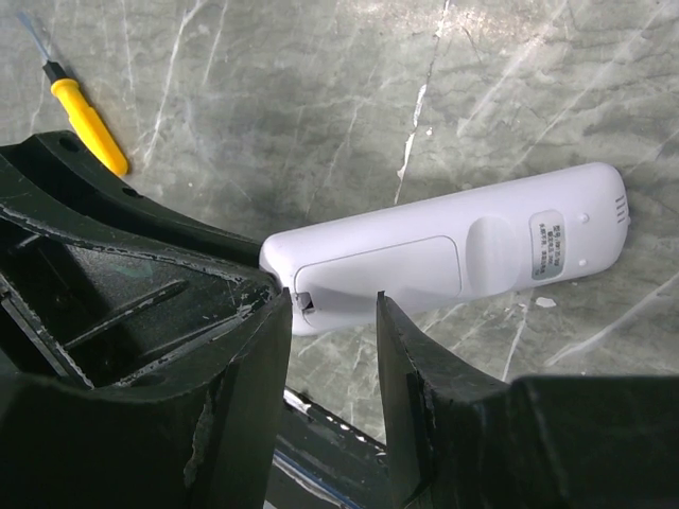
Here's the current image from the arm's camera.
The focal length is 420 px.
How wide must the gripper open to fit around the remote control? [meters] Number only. 0.040
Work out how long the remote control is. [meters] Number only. 0.126
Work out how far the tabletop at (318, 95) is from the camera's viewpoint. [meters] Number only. 0.222
